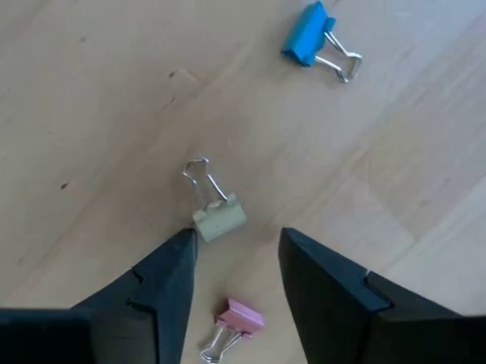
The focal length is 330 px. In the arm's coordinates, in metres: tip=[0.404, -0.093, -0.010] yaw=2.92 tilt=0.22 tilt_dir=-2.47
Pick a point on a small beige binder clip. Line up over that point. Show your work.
Small beige binder clip: at (218, 214)
Going straight down, the gripper lands at: (226, 240)
Gap right in the picture ≈ -0.003 m
Gap up in the picture ≈ 0.010 m
Picture right, in the arm's axes = (cos(yaw), sin(yaw)) = (cos(2.92), sin(2.92)) = (-0.976, 0.220)
Picture up, in the arm's axes = (-sin(yaw), cos(yaw)) = (-0.220, -0.976)
Move = gap right × picture right + gap up × picture up = -0.003 × (-0.976, 0.220) + 0.010 × (-0.220, -0.976) = (0.001, -0.010) m
Target = tip + move = (0.404, -0.093) + (0.001, -0.010) = (0.405, -0.103) m
Distance to move = √(0.001² + (-0.010)²) = 0.010 m
Already lined up (within 0.02 m)? 0.010 < 0.02, so yes
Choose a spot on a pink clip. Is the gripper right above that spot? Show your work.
Pink clip: at (237, 323)
Going straight down, the gripper lands at: (226, 240)
Gap right in the picture ≈ 0.005 m
Gap up in the picture ≈ -0.033 m
Picture right, in the arm's axes = (cos(yaw), sin(yaw)) = (cos(2.92), sin(2.92)) = (-0.976, 0.220)
Picture up, in the arm's axes = (-sin(yaw), cos(yaw)) = (-0.220, -0.976)
Move = gap right × picture right + gap up × picture up = 0.005 × (-0.976, 0.220) + (-0.033) × (-0.220, -0.976) = (0.002, 0.033) m
Target = tip + move = (0.404, -0.093) + (0.002, 0.033) = (0.406, -0.060) m
Distance to move = √(0.002² + 0.033²) = 0.033 m
Lined up (within 0.02 m)? 0.033 ≥ 0.02, so no
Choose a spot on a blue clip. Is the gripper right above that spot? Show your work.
Blue clip: at (312, 36)
Going straight down, the gripper lands at: (226, 240)
Gap right in the picture ≈ 0.024 m
Gap up in the picture ≈ 0.064 m
Picture right, in the arm's axes = (cos(yaw), sin(yaw)) = (cos(2.92), sin(2.92)) = (-0.976, 0.220)
Picture up, in the arm's axes = (-sin(yaw), cos(yaw)) = (-0.220, -0.976)
Move = gap right × picture right + gap up × picture up = 0.024 × (-0.976, 0.220) + 0.064 × (-0.220, -0.976) = (-0.038, -0.057) m
Target = tip + move = (0.404, -0.093) + (-0.038, -0.057) = (0.366, -0.150) m
Distance to move = √((-0.038)² + (-0.057)²) = 0.069 m
Lined up (within 0.02 m)? 0.069 ≥ 0.02, so no
